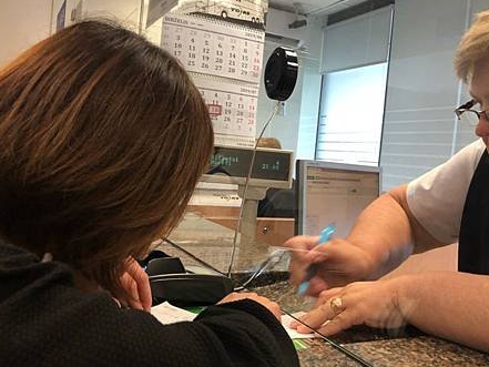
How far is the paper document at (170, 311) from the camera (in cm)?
72.9
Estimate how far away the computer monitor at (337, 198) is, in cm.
141.9
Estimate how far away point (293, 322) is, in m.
0.663
